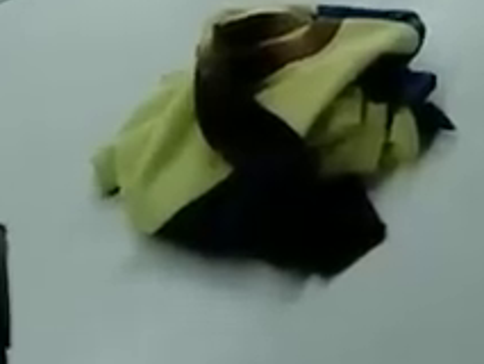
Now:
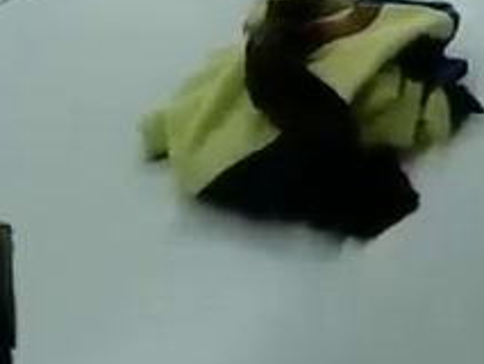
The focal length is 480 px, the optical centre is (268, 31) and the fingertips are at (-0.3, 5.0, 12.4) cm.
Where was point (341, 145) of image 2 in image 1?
[299, 178]
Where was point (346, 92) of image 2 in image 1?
[301, 123]
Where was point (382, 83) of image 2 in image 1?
[342, 109]
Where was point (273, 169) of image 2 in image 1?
[230, 206]
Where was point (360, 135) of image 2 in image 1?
[320, 166]
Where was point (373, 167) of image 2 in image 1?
[336, 197]
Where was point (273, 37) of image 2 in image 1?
[221, 68]
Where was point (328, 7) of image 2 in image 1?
[282, 26]
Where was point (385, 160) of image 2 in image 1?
[349, 188]
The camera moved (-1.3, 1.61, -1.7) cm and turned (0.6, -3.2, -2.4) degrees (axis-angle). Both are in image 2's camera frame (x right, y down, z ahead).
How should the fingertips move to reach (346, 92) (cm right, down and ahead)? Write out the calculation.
In image 1: (301, 123)
Lens distortion: small
Without the rotation = (301, 123) rotated by (-0.6, 3.2, 2.4) degrees = (324, 131)
Parallax in y = 131 - 92 = 39 px
Pixels from centre = 131 - 31 = 100 px
Depth = (focal length × move down - pixels from centre × move ahead) / parallax = (480 × 1.61 - 100 × (-1.7)) / 39 = (772.8 - (-170)) / 39 = 942.8 / 39 = 24.2 cm
Right of the camera = (x - centre x) × depth / focal length = (346 - 268) × 24.2 / 480 = 3.9 cm
Down from the camera = (y - centre y) × depth / focal length = (92 - 31) × 24.2 / 480 = 3.1 cm
Offset = (right, down, depth) - fingertips = (3.9, 3.1, 24.2) - (-0.3, 5.0, 12.4) = (4.2, -1.9, 11.8) cm
Would closing now pinch that exact spot? no
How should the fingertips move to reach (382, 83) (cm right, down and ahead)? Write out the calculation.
In image 1: (342, 109)
Lens distortion: small
Without the rotation = (342, 109) rotated by (-0.6, 3.2, 2.4) degrees = (366, 119)
Parallax in y = 119 - 83 = 36 px
Pixels from centre = 119 - 31 = 88 px
Depth = (focal length × move down - pixels from centre × move ahead) / parallax = (480 × 1.61 - 88 × (-1.7)) / 36 = (772.8 - (-149.6)) / 36 = 922.4 / 36 = 25.6 cm
Right of the camera = (x - centre x) × depth / focal length = (382 - 268) × 25.6 / 480 = 6.1 cm
Down from the camera = (y - centre y) × depth / focal length = (83 - 31) × 25.6 / 480 = 2.8 cm
Offset = (right, down, depth) - fingertips = (6.1, 2.8, 25.6) - (-0.3, 5.0, 12.4) = (6.4, -2.2, 13.2) cm
Would closing now pinch that exact spot? no
